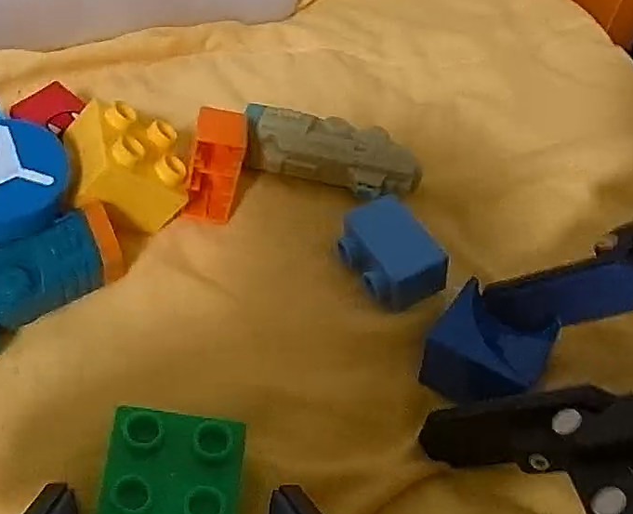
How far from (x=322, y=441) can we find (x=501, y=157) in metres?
0.149

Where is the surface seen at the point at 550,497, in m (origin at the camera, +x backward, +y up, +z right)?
(-0.171, -0.061, 0.065)

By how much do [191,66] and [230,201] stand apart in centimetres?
7.8

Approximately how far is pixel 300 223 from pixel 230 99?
6.2 centimetres

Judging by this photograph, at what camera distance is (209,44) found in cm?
26.6

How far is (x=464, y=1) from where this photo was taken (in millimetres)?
347

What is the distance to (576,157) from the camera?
0.920ft

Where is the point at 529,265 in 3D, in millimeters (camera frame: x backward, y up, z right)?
(-229, -1, 73)

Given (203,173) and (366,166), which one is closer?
(203,173)

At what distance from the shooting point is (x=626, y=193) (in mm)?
273

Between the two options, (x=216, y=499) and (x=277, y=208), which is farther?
(x=277, y=208)

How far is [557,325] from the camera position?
186 mm

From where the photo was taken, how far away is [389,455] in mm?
167

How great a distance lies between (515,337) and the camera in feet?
0.607

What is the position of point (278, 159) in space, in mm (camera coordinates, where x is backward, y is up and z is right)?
(-220, 31, -12)

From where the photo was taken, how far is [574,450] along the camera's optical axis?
0.424 ft

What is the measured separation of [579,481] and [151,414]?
3.48 inches

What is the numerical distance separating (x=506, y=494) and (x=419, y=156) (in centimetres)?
12.6

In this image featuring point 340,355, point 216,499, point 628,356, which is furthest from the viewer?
point 628,356

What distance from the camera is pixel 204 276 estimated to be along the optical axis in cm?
19.1

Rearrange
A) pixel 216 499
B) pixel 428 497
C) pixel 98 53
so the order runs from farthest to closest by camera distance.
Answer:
pixel 98 53 > pixel 428 497 > pixel 216 499

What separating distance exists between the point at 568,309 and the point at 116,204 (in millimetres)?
128

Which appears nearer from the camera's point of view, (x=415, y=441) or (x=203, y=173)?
(x=415, y=441)
